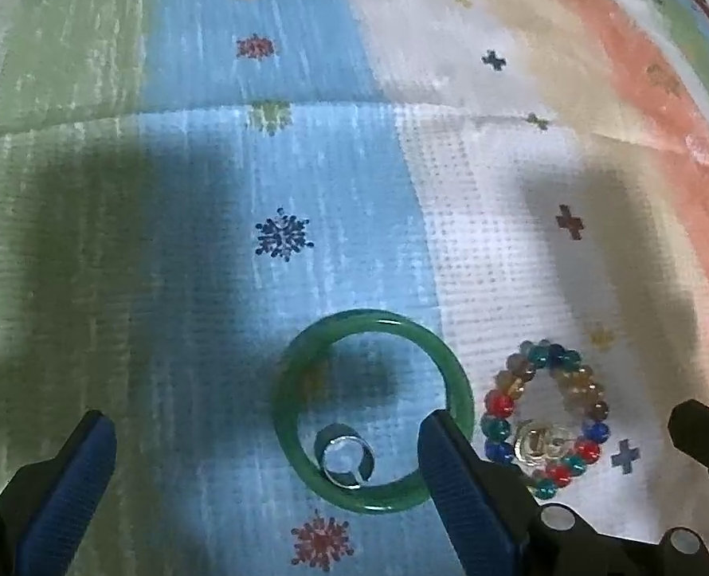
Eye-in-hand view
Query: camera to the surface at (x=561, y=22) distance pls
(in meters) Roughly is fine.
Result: 0.31 m
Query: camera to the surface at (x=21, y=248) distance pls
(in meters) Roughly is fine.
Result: 0.16 m
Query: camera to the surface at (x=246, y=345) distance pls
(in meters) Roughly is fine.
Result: 0.17 m
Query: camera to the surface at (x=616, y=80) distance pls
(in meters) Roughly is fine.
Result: 0.30 m
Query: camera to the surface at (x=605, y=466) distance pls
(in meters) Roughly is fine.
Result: 0.19 m
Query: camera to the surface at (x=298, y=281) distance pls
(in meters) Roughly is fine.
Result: 0.18 m
